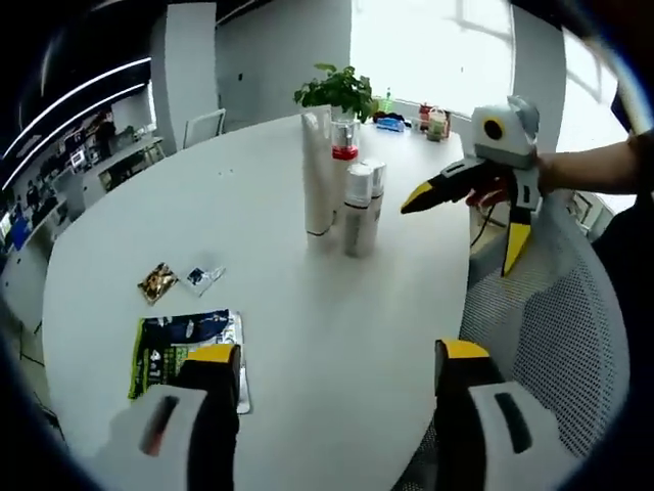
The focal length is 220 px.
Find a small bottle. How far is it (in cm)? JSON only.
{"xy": [360, 174], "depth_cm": 22.0}
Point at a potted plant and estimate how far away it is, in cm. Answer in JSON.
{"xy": [348, 92], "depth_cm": 76.0}
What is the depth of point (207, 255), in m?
0.29
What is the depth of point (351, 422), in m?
0.14
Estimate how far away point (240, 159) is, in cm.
61.3
